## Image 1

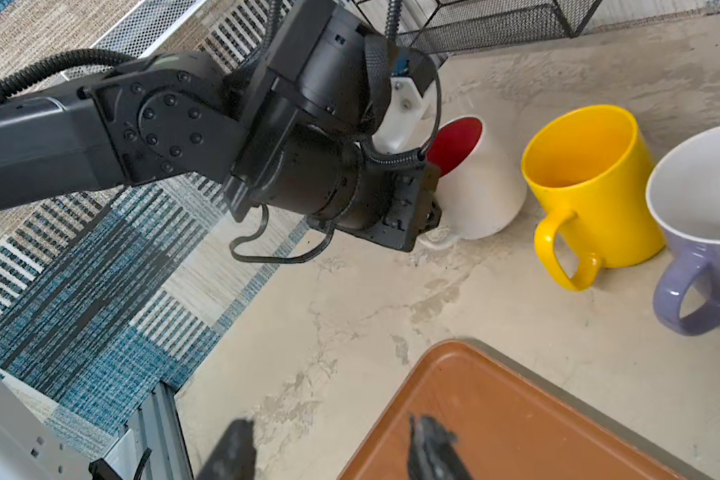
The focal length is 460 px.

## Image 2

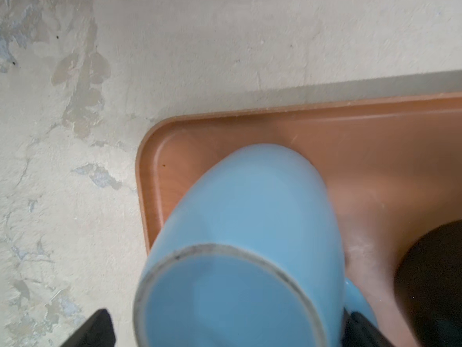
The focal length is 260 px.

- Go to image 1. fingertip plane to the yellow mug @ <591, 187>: 8.4 inches
